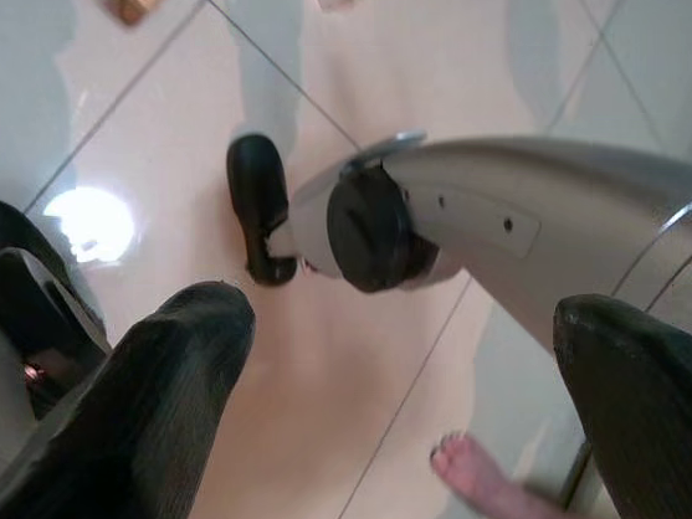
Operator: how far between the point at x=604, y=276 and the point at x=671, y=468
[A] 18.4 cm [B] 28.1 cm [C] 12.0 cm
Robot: C
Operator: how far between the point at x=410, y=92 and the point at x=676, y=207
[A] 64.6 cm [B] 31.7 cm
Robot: A
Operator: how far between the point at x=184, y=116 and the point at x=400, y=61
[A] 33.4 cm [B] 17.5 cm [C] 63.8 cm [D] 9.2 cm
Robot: A
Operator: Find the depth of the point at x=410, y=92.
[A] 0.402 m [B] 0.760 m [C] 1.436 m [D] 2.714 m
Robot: B
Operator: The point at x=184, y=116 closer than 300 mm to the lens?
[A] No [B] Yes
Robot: A
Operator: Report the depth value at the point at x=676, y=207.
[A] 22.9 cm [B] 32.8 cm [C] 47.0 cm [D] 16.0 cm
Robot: D
